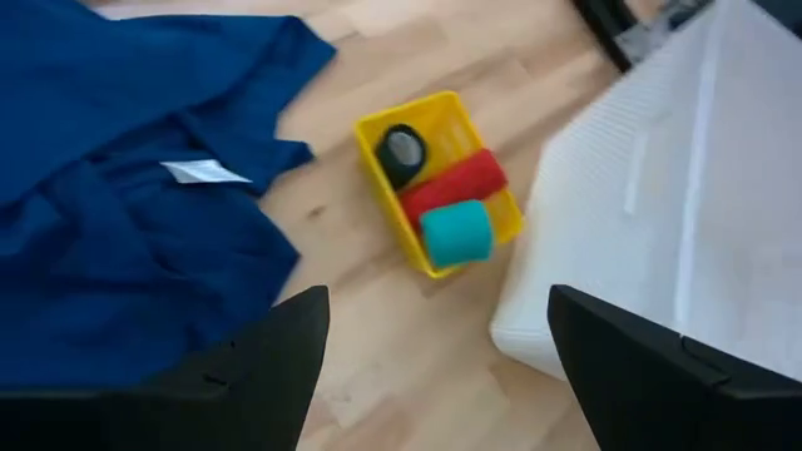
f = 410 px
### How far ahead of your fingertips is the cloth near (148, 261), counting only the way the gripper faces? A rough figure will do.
About 15 cm.

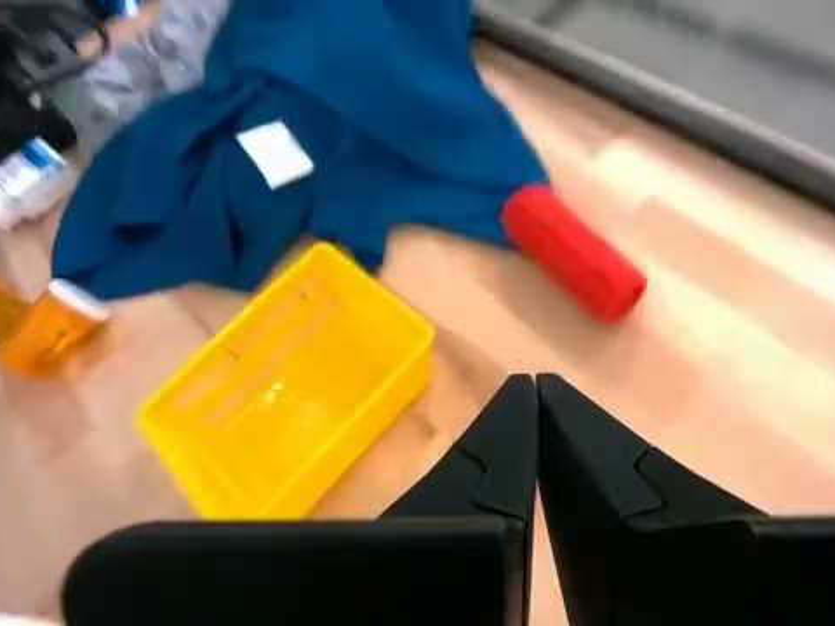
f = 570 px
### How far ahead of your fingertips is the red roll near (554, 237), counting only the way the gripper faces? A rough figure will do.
About 26 cm.

